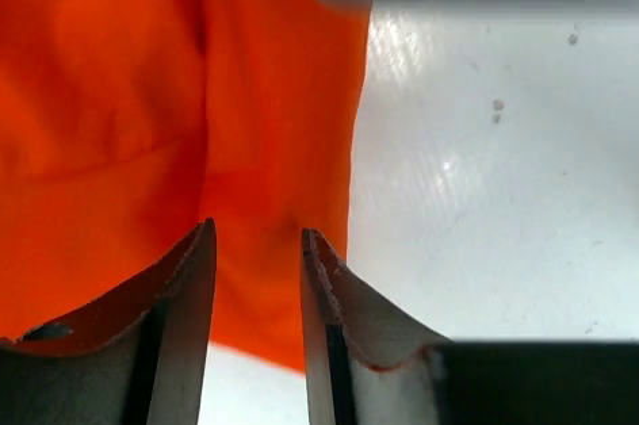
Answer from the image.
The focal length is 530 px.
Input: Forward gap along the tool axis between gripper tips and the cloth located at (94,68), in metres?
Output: Estimated 0.074 m.
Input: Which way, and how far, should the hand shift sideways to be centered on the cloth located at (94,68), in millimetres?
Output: About 64 mm to the left.
